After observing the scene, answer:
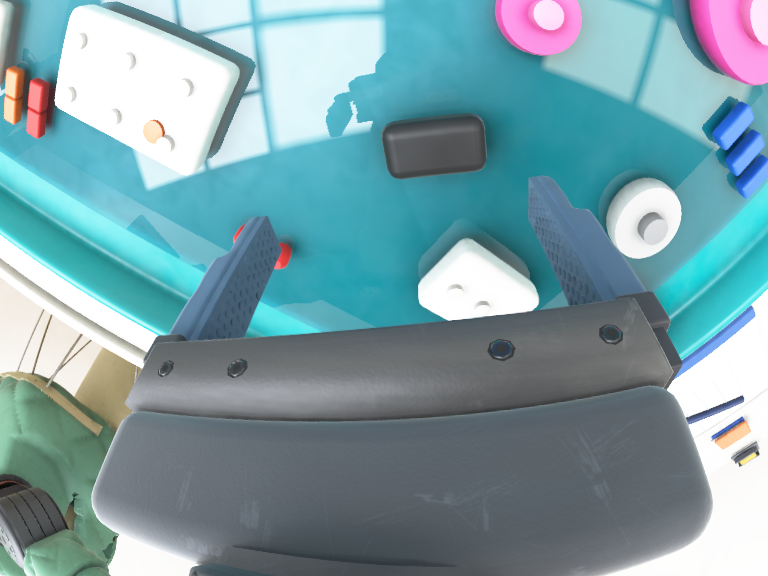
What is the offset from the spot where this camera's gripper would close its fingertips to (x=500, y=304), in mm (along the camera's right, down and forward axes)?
(80, 43, 109)

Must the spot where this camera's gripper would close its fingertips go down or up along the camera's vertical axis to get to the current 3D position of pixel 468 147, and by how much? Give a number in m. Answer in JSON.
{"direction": "up", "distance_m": 0.047}

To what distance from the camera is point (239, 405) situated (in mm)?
60

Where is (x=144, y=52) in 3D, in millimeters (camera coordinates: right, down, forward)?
(-139, -137, 148)

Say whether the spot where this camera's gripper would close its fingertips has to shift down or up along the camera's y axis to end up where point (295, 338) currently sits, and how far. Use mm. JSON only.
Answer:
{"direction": "down", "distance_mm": 41}

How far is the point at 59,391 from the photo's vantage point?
535 mm

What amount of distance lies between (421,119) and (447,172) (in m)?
0.04

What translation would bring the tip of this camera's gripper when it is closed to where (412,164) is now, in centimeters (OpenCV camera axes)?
(1.1, -3.9, 5.0)

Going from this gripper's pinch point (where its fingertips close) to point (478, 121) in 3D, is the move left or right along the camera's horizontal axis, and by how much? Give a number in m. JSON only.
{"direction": "right", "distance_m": 0.047}

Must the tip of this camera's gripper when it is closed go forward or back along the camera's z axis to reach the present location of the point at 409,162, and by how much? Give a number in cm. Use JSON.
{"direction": "forward", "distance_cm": 4.9}

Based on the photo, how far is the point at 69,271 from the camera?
257 mm

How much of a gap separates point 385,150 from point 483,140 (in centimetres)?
5.6

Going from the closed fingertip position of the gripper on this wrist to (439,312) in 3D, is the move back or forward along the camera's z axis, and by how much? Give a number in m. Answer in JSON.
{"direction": "forward", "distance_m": 0.118}

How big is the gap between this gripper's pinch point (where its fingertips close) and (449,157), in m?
0.07

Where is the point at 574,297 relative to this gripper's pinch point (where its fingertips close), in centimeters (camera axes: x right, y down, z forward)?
(5.2, 3.4, -5.0)

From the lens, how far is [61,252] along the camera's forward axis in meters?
0.26

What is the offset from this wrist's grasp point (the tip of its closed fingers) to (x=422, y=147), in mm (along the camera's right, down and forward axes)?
(16, -47, 42)

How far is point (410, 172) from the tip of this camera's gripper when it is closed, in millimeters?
65

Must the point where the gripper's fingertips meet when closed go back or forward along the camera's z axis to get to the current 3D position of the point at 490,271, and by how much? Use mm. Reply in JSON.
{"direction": "forward", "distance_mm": 91}

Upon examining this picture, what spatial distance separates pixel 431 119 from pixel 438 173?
0.106ft
